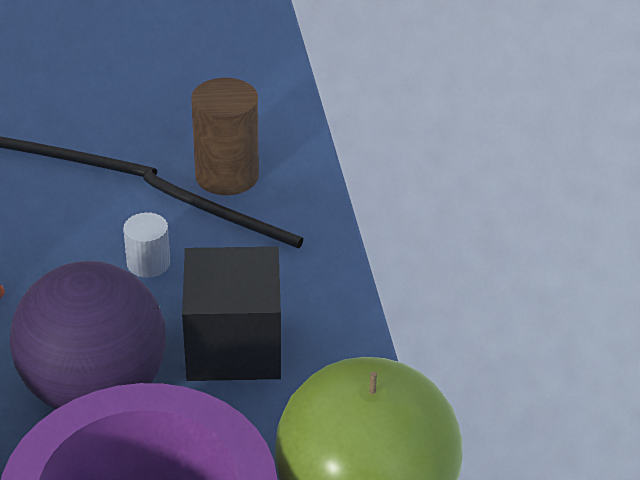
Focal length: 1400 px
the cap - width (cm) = 2.1
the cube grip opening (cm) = 4.2
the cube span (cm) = 6.0
